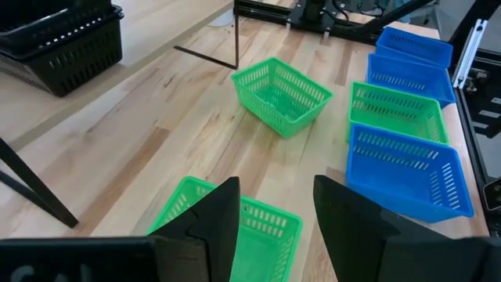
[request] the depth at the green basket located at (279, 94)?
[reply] 20.4 inches
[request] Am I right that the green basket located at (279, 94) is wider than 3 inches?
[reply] yep
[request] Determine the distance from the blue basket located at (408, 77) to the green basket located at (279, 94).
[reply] 11.1 inches
